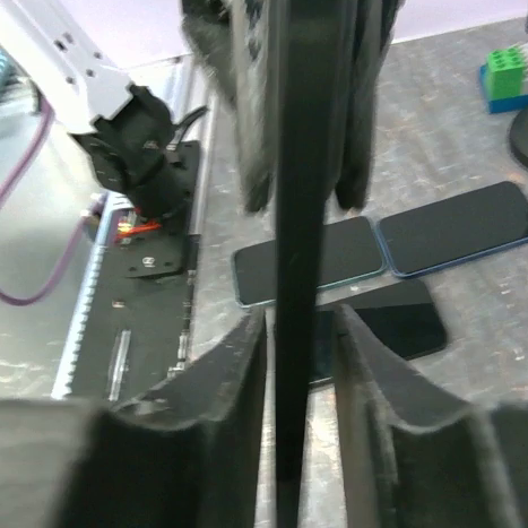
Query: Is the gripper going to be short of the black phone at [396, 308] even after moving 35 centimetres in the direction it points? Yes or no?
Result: no
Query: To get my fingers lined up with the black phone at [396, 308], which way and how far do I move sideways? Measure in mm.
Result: 82 millimetres to the right
